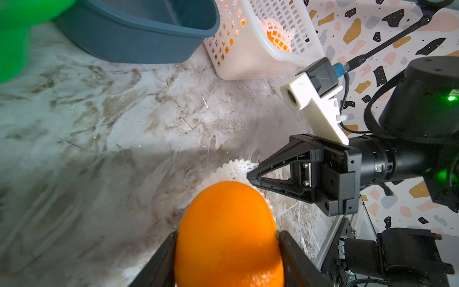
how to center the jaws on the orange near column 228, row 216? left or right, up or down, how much right 0.0in; up 0.8in
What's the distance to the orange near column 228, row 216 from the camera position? 3.3in
